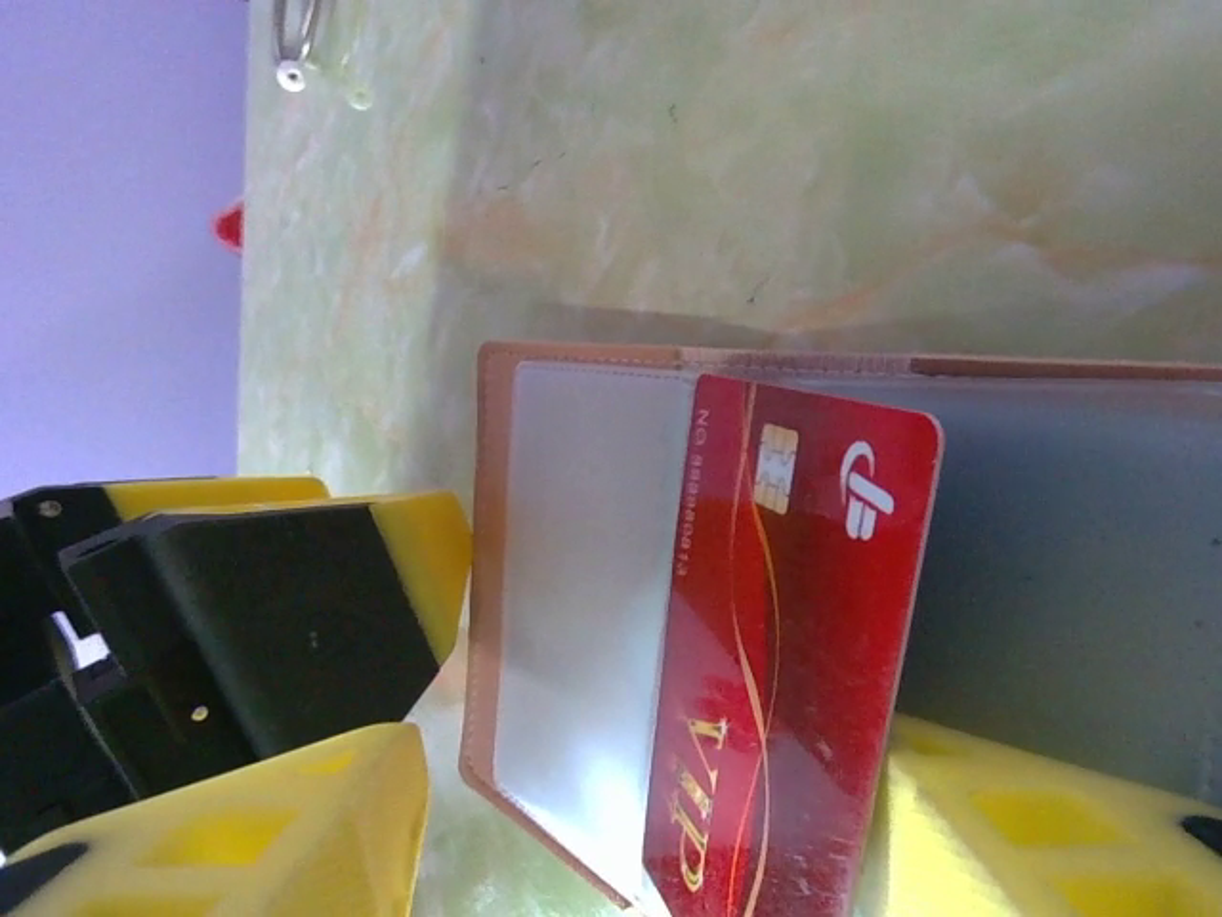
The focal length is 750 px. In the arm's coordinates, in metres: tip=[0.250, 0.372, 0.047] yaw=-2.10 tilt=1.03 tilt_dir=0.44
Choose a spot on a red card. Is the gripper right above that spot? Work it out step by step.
Red card: at (793, 633)
Spot straight below the gripper: (708, 731)
Gap right in the picture ≈ 0.018 m
Gap up in the picture ≈ 0.015 m
Picture right, in the arm's axes = (cos(yaw), sin(yaw)) = (cos(-2.10), sin(-2.10)) = (-0.505, -0.863)
Picture up, in the arm's axes = (-sin(yaw), cos(yaw)) = (0.863, -0.505)
Move = gap right × picture right + gap up × picture up = 0.018 × (-0.505, -0.863) + 0.015 × (0.863, -0.505) = (0.004, -0.023) m
New position = tip + move = (0.250, 0.372) + (0.004, -0.023) = (0.254, 0.349) m
Length of the move = √(0.004² + (-0.023)²) = 0.023 m
Lined up (within 0.02 m)? 0.023 ≥ 0.02, so no
